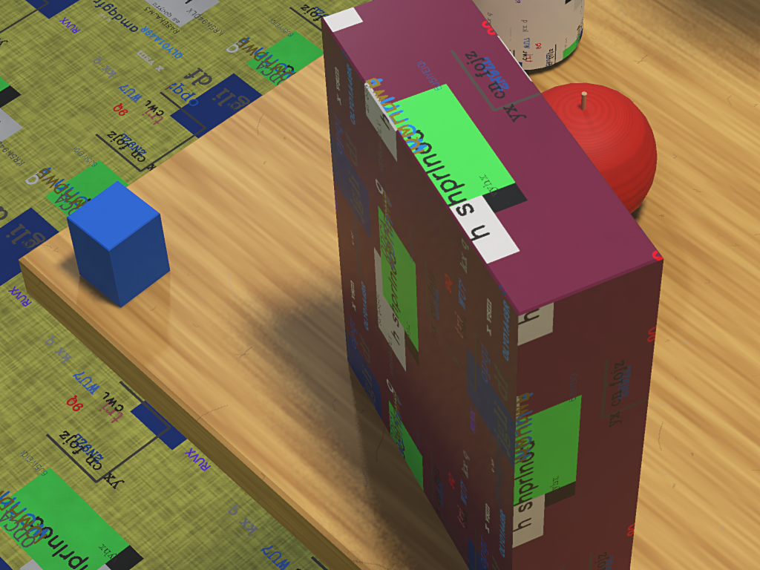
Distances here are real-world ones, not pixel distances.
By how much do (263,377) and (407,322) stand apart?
0.144 metres

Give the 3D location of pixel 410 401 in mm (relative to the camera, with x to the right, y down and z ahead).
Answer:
(13, 50, 893)

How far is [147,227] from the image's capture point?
98.4 cm

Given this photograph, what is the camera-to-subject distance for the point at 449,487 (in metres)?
0.884

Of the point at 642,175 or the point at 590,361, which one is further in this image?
the point at 642,175

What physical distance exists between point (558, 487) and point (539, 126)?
0.144 meters

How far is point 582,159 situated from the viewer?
754 millimetres

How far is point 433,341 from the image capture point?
82.3 centimetres

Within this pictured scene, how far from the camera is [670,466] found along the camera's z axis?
3.067 feet

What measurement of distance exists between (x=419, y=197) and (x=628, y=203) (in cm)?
24.6

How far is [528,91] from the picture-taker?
0.777 meters

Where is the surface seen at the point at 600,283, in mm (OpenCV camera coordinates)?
(77, -1, 718)

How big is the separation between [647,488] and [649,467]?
0.012 m

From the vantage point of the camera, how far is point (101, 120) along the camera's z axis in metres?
2.301

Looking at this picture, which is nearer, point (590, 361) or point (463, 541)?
point (590, 361)

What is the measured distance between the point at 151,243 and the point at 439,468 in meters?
0.199

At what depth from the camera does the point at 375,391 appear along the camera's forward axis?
0.947 metres

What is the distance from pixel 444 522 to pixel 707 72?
1.040 ft

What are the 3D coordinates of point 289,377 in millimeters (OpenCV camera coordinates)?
(-43, 44, 975)

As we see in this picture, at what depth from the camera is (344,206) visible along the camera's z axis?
88.0cm

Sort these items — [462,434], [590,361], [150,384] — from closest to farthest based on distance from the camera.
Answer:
[590,361] → [462,434] → [150,384]

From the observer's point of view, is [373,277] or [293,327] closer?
[373,277]

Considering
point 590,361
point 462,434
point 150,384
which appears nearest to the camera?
point 590,361
